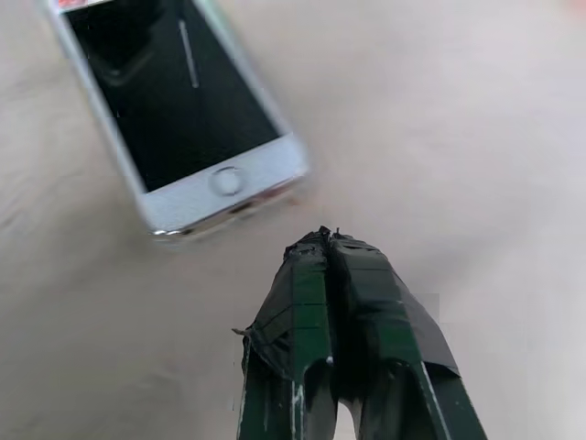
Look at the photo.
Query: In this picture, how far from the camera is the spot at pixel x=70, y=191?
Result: about 12.2 centimeters
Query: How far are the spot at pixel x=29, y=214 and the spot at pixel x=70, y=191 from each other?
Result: about 1.5 centimeters
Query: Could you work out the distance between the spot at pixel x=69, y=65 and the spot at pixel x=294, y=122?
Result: about 8.9 centimeters
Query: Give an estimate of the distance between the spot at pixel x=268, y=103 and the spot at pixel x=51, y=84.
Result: about 8.1 centimeters
